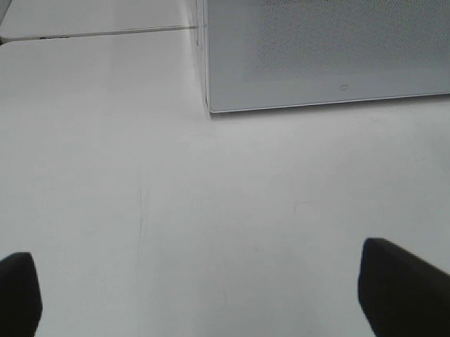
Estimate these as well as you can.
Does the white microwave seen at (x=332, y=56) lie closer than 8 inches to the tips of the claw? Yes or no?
no

